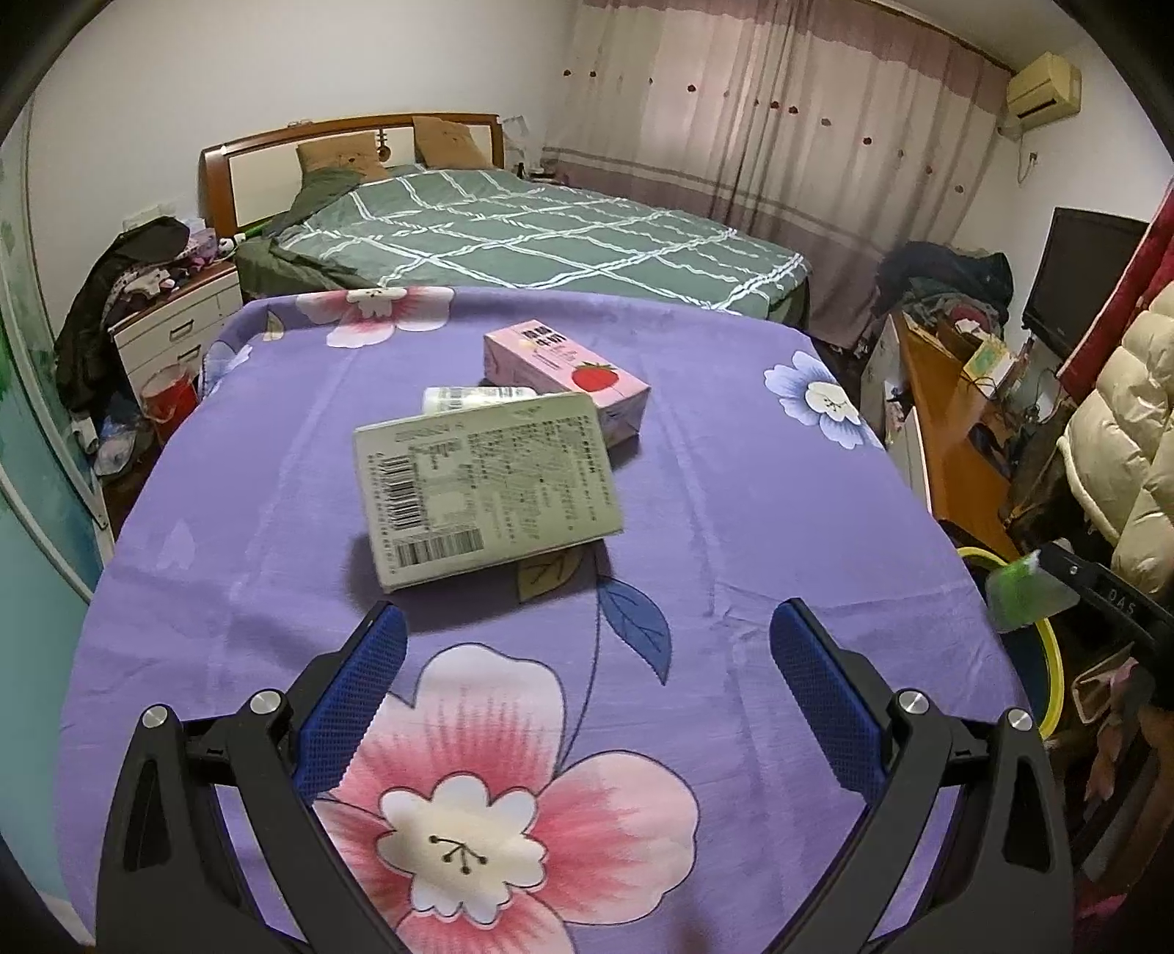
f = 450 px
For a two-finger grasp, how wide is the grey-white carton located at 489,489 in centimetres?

Edge to edge, the grey-white carton located at 489,489 spans 7.3 centimetres.

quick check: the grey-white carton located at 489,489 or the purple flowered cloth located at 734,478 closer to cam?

Looking at the grey-white carton located at 489,489 and the purple flowered cloth located at 734,478, the camera sits closer to the grey-white carton.

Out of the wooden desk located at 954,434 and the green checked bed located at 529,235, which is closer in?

Between the wooden desk located at 954,434 and the green checked bed located at 529,235, the one closer to the camera is the wooden desk.

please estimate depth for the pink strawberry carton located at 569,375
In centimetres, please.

The pink strawberry carton located at 569,375 lies at roughly 28.3 centimetres from the camera.

